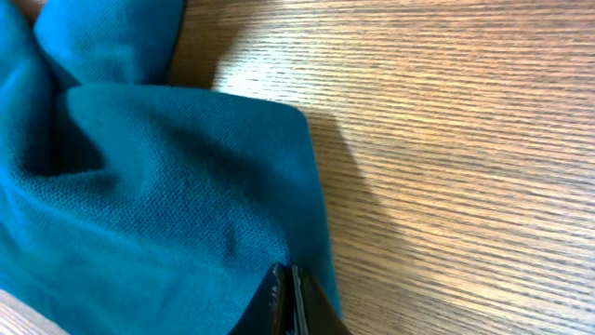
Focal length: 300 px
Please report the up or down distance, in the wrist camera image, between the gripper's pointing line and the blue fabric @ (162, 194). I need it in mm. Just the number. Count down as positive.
-15
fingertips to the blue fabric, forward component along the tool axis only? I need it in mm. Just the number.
26
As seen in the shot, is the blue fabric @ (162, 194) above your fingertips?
yes
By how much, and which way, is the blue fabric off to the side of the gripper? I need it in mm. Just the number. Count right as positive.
-49
